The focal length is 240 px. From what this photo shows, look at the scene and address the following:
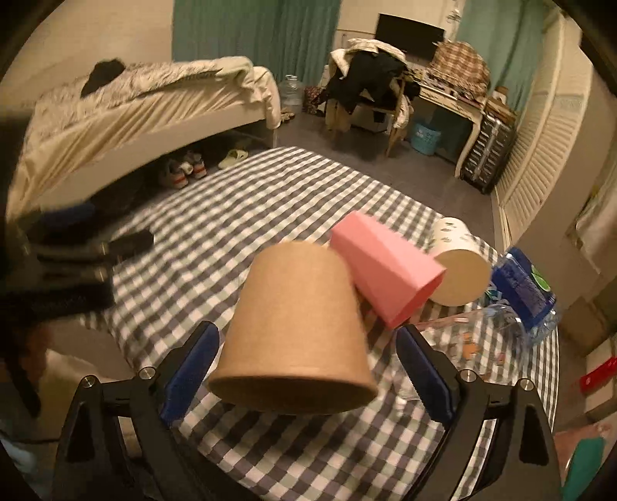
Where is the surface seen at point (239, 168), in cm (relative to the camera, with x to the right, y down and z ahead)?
(-10.5, -13.7, 33.3)

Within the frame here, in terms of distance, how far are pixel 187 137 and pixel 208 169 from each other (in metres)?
0.304

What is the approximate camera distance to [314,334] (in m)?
0.089

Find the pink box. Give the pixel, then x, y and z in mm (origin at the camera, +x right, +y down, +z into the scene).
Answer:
(386, 266), at (57, 5, 167)

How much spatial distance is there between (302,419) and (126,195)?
1450mm

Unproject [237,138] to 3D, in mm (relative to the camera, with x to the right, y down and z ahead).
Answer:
(-531, -900, 1556)

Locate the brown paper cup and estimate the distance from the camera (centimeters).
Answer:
(297, 328), 9.0 centimeters

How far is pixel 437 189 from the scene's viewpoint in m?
1.556

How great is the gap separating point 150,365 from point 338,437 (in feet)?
0.482

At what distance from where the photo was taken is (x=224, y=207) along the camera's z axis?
0.267 meters

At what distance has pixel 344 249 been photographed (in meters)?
0.199

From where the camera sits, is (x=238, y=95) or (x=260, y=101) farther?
(x=260, y=101)

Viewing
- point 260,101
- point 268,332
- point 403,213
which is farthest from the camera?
point 260,101

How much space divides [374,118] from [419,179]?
2.744ft

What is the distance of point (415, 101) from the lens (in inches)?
75.23

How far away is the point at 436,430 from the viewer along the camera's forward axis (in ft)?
0.429

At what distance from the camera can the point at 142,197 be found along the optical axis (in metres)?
1.075

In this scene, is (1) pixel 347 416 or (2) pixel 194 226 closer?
(1) pixel 347 416

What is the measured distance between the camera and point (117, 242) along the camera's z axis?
108 millimetres
